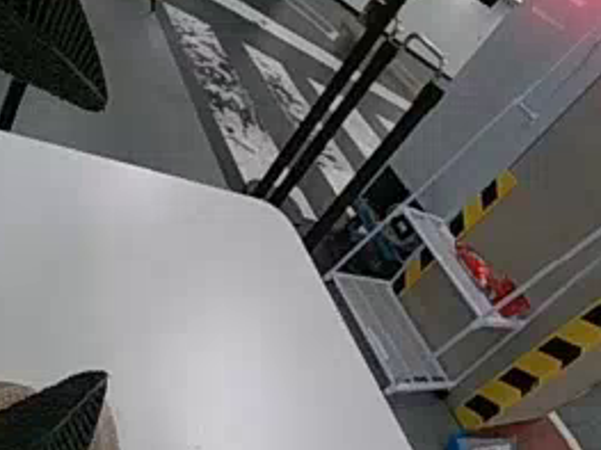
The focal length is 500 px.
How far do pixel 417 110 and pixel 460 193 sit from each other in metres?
0.512

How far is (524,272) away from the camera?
184.4 centimetres

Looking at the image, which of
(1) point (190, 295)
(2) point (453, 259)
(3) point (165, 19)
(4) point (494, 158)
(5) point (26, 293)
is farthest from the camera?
(3) point (165, 19)

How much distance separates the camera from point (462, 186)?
211.8cm

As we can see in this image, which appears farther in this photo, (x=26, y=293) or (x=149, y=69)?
(x=149, y=69)

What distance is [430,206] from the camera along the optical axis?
2214 mm

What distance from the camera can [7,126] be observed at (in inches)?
48.89

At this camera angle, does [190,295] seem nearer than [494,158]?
Yes

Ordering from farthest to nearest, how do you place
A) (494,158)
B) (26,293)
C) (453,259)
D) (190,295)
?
1. (494,158)
2. (453,259)
3. (190,295)
4. (26,293)

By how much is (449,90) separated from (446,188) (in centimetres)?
45.9

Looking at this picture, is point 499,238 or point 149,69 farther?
point 149,69

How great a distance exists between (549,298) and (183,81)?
2.160 meters

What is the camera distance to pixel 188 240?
39.8cm

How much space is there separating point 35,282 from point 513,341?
6.016ft

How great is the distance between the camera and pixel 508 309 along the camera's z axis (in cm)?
166.0

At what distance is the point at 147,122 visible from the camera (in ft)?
7.358

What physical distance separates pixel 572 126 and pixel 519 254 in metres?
0.511

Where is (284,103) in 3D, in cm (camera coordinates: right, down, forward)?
(-11.0, -84.8, 350.6)

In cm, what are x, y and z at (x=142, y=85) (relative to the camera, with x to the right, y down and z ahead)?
(-78.3, -69.2, 248.8)

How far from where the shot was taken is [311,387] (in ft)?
1.173

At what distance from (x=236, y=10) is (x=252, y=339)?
466.3 centimetres

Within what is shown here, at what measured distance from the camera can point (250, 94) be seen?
323.2cm

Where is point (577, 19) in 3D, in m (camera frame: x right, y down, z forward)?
(1.057, -0.785, 1.885)
